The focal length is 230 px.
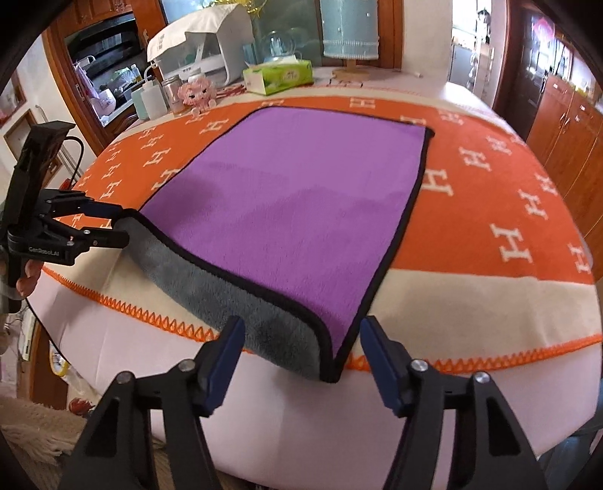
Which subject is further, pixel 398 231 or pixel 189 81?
pixel 189 81

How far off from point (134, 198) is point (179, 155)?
10.1 cm

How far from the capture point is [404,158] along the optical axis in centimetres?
23.1

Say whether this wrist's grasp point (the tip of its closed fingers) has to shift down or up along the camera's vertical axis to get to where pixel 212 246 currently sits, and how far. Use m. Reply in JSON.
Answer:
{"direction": "up", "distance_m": 0.048}

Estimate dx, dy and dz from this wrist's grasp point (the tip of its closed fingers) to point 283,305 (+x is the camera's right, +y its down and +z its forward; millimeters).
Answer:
(-13, -7, 15)

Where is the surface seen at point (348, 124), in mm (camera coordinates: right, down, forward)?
(65, -189, 280)

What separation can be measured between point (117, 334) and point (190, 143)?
317 millimetres

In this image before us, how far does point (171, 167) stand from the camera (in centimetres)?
29.4

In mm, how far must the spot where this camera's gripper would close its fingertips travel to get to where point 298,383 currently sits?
46

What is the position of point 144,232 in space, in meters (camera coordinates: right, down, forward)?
(-0.164, -0.028, 0.199)

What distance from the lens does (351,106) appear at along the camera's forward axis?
32.7 centimetres

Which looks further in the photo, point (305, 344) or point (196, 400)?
point (305, 344)

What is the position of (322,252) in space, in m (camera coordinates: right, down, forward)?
(0.016, -0.005, 0.180)

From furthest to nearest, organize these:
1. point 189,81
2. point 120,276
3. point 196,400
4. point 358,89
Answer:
point 189,81 → point 358,89 → point 120,276 → point 196,400

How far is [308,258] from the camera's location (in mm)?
179

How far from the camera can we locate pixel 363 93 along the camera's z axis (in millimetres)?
367

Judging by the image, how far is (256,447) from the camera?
11.4cm

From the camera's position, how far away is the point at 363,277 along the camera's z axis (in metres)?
0.165

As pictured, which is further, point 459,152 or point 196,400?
point 459,152

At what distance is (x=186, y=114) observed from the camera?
1.404 ft

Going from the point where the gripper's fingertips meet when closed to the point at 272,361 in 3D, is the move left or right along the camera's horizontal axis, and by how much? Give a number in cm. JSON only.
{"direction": "left", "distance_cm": 1.9}

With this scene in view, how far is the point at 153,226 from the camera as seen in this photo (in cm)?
20.3

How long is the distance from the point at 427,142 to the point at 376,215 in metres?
0.162

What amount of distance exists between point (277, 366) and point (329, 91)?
485mm

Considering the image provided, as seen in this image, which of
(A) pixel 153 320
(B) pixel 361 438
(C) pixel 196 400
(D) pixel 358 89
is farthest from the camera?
(D) pixel 358 89

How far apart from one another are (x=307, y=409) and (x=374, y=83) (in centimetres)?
60.8

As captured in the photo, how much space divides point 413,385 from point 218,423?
0.134 metres
